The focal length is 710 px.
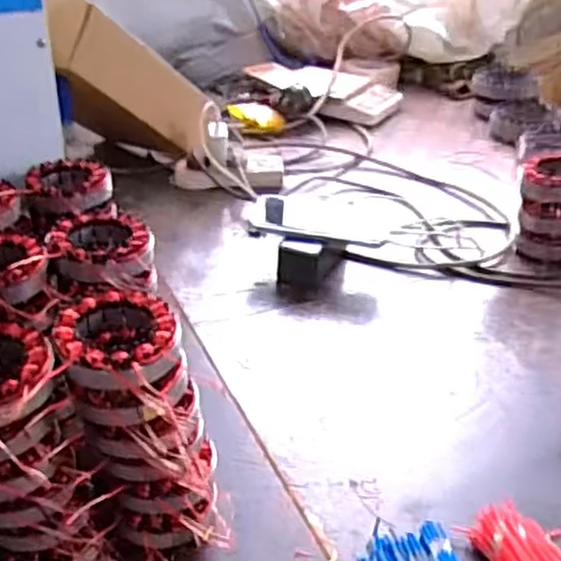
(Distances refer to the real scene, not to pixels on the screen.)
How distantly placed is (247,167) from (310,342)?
1.399 feet

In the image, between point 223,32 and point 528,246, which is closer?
point 528,246

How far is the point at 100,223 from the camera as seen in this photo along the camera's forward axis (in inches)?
24.73

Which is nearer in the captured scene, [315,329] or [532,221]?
[315,329]

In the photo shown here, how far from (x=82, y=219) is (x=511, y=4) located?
55.13 inches

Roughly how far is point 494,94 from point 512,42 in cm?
42.2

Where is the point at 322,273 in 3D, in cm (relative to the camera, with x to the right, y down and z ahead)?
(4.8, -0.5, 89.8)

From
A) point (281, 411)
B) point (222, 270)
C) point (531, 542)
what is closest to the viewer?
point (531, 542)

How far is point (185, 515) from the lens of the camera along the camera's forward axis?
52.5 cm

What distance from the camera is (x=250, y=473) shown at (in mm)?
621

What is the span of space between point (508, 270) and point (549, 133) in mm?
397

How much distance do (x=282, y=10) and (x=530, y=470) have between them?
123.3cm

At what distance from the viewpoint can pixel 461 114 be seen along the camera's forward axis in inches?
60.29

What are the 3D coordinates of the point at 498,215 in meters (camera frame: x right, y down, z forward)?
(0.299, -0.084, 1.090)

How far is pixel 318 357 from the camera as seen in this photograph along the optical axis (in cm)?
78.9

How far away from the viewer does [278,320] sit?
846mm

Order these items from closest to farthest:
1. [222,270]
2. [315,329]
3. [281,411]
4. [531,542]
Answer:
1. [531,542]
2. [281,411]
3. [315,329]
4. [222,270]

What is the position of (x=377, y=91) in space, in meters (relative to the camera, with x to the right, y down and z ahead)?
(0.178, -0.361, 1.507)

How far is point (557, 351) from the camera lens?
821 millimetres

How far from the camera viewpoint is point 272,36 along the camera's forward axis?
1.633m

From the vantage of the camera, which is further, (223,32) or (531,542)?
(223,32)

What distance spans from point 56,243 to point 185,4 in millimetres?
1173

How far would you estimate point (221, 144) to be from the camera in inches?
44.20
